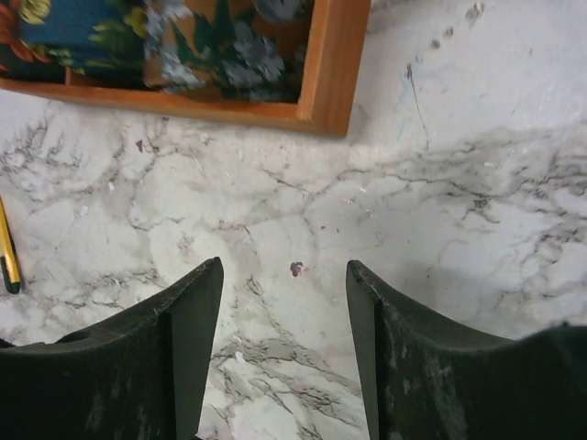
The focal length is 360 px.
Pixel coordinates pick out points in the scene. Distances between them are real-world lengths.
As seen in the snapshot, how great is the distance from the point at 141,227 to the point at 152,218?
0.01m

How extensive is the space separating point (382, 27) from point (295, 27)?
0.05 meters

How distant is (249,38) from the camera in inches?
5.63

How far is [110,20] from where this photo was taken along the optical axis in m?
0.17

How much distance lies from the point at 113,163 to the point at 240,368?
0.602 ft

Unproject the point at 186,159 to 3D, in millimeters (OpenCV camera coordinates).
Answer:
(-75, -44, 246)

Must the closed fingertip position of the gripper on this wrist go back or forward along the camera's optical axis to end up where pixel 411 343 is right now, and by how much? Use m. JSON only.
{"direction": "back", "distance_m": 0.082}

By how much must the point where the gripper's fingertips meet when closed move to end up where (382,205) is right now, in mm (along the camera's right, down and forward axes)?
(51, -28, 39)

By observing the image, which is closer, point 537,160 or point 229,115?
point 537,160

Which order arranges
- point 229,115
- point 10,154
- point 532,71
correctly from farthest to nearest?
point 10,154 > point 229,115 > point 532,71

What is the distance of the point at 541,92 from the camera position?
15.3cm

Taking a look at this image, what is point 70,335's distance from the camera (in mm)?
76

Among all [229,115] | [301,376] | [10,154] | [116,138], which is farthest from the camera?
[10,154]

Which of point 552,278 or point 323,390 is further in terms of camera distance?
point 323,390

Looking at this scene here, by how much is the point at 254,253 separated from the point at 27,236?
0.26 m

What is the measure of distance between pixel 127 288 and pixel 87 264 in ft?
0.17

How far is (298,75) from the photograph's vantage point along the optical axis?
0.523ft

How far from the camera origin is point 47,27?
0.17 m

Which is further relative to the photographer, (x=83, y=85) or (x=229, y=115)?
(x=83, y=85)

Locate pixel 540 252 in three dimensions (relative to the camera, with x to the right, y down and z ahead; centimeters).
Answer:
(10.8, 1.3, 15.7)

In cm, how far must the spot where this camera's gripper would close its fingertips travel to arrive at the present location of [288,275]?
6.9

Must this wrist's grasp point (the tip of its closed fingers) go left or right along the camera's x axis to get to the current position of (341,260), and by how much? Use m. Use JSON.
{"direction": "right", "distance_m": 0.031}

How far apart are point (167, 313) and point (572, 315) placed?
6.53 inches

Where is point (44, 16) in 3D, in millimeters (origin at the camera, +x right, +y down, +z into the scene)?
(-117, -96, 165)

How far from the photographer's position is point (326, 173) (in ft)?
0.66

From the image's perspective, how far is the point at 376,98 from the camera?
0.607 feet

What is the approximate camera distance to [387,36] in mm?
180
